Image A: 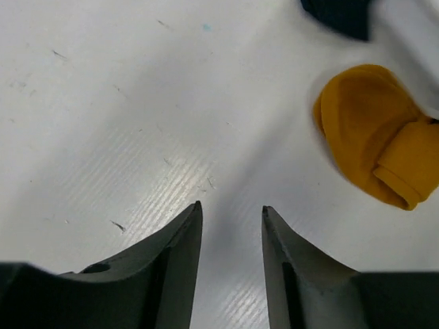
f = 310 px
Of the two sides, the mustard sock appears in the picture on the right.
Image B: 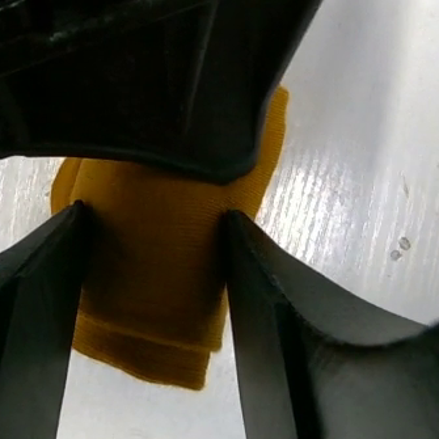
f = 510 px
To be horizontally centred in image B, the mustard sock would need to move right.
